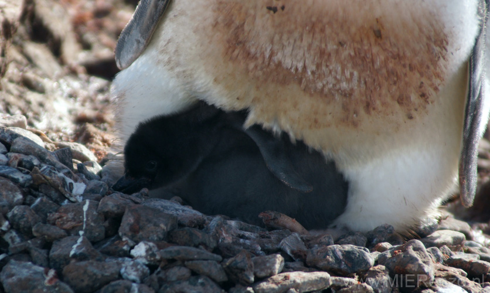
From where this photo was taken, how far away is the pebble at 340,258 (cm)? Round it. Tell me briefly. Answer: 45 centimeters.
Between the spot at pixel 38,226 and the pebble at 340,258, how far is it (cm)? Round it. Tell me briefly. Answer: Looks like 18 centimeters.
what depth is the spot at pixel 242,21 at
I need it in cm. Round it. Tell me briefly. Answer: Approximately 51 centimeters.
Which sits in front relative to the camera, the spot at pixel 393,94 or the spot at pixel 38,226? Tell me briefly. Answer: The spot at pixel 38,226 is in front.
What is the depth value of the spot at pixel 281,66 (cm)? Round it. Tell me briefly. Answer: I'd say 52 centimeters.
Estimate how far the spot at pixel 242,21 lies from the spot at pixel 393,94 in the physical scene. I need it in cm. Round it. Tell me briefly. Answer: The distance is about 12 centimeters.
